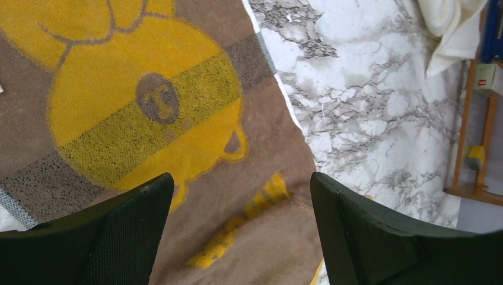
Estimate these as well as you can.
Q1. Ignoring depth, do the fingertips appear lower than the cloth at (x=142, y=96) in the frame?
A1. yes

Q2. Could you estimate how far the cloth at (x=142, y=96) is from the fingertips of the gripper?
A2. 11.9cm

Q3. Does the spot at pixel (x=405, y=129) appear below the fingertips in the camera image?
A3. no

